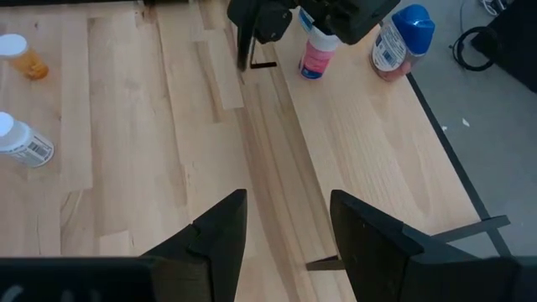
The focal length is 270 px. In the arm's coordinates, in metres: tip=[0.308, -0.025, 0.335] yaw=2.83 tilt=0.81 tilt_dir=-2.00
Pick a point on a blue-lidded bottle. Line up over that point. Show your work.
Blue-lidded bottle: pixel (400, 38)
Spot straight below the gripper: (244, 260)
Error right in the image: about 0.181 m
Error up in the image: about 0.261 m
Image right, in the arm's axes = (cos(yaw), sin(yaw)) = (cos(2.83), sin(2.83)) = (-0.952, 0.307)
Image up, in the arm's axes = (-sin(yaw), cos(yaw)) = (-0.307, -0.952)
Move = error right * image right + error up * image up = 0.181 * (-0.952, 0.307) + 0.261 * (-0.307, -0.952) = (-0.252, -0.193) m
Goal = tip + move = (0.308, -0.025) + (-0.252, -0.193) = (0.056, -0.218) m
Distance to move = sqrt((-0.252)^2 + (-0.193)^2) = 0.317 m
Lined up before moving (within 0.02 m)? 0.317 >= 0.02, so no
